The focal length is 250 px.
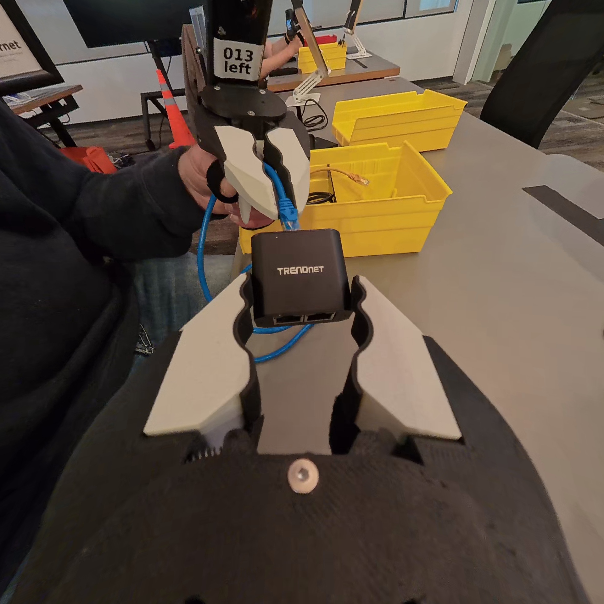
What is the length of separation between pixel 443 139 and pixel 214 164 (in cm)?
73.2

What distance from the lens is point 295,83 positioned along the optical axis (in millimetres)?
1447

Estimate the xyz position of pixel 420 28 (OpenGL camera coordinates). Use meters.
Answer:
(1.741, 4.027, -3.735)

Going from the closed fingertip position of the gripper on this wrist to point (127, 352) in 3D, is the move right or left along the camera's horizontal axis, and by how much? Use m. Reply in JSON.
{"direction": "left", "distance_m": 0.220}

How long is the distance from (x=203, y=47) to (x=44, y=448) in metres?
1.910

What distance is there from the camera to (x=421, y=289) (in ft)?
1.179

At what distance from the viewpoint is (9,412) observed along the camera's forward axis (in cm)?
21.3

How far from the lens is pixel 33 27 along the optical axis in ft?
10.504

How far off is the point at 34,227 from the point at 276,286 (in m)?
0.316

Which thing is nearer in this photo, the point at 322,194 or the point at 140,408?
the point at 140,408

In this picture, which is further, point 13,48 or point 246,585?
point 13,48

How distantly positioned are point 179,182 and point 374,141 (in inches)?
22.44

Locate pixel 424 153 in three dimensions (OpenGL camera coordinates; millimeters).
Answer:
(337, 409, -699)

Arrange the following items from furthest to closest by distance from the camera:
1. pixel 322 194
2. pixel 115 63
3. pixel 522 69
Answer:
pixel 115 63 → pixel 522 69 → pixel 322 194

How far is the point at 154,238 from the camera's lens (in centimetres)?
34.4

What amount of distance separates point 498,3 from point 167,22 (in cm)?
426.8

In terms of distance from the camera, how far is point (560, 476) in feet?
0.689

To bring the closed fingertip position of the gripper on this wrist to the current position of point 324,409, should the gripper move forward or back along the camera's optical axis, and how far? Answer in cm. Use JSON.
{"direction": "forward", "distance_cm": 11.1}

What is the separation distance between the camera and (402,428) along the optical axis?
62mm

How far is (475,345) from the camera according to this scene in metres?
0.295

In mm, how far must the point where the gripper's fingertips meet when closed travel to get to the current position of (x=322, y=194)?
364

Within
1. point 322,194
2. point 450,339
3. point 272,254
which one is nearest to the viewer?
point 272,254

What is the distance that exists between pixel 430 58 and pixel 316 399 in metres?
5.760

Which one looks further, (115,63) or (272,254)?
(115,63)

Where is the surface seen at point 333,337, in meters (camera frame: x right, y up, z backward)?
(0.039, -0.045, -0.319)

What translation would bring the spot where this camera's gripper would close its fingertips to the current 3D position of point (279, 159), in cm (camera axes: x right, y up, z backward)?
(-1.8, 9.8, -4.7)

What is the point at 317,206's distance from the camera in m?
0.339
